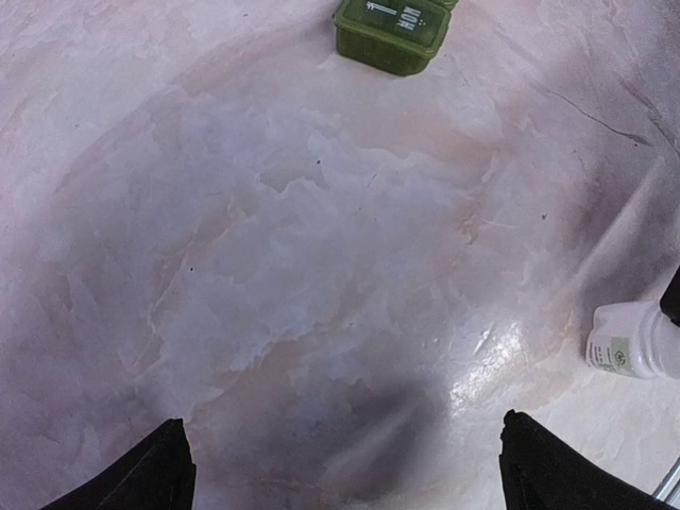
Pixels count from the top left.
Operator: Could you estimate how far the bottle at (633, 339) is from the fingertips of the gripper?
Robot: Roughly 9.8 centimeters.
